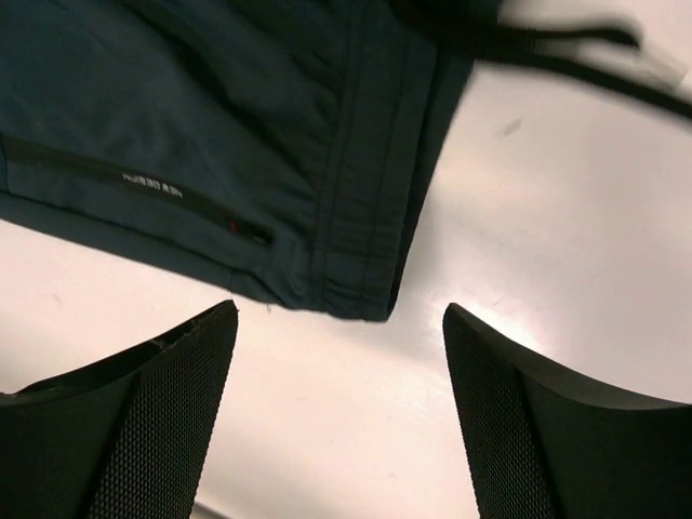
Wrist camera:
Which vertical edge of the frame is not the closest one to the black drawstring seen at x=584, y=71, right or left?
Left
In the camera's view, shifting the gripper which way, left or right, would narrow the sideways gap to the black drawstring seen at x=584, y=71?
Right
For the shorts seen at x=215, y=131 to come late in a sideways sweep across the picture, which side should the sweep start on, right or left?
Right
